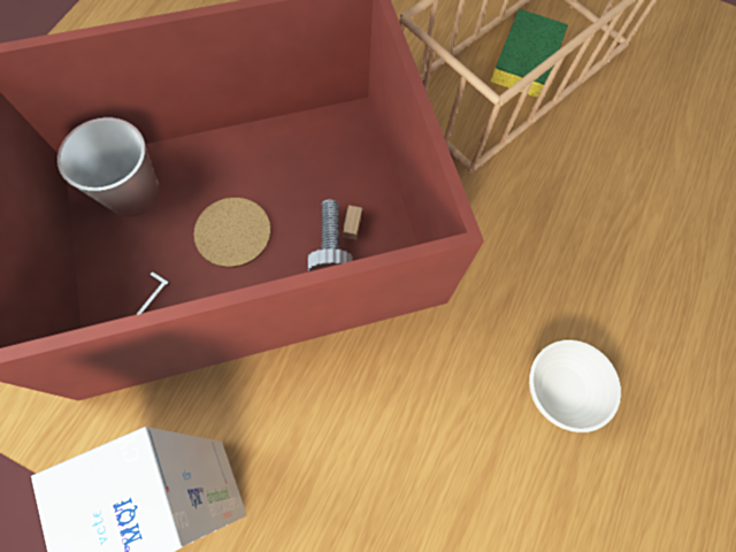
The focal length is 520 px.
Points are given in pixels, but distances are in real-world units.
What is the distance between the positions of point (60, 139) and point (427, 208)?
16.65 inches

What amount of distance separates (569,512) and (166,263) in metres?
0.49

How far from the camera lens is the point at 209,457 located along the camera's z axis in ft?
1.48

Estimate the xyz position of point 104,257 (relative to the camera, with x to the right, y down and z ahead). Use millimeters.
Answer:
(-296, -21, 583)

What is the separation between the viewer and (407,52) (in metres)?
0.48

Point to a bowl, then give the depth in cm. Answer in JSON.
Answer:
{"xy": [574, 386], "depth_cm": 54.8}

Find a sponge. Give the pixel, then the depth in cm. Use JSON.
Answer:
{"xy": [528, 50], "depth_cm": 66.9}

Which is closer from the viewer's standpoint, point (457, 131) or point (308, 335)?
point (308, 335)

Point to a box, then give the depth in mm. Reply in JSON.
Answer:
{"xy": [138, 495], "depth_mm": 313}

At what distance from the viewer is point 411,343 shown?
56.3 centimetres

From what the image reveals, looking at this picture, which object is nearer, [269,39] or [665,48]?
[269,39]

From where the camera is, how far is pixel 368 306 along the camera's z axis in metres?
0.50

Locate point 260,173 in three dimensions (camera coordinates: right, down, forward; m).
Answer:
(-0.130, -0.124, 0.626)

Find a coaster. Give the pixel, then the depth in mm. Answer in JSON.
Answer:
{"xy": [232, 232], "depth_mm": 594}

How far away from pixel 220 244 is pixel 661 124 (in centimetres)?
57.7

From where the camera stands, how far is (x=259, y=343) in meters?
0.52

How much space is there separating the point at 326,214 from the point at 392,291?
0.470 ft

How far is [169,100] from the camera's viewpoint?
0.58 metres

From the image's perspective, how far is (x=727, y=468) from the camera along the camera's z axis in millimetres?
528

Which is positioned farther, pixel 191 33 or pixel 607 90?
pixel 607 90

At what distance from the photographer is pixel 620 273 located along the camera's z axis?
599mm
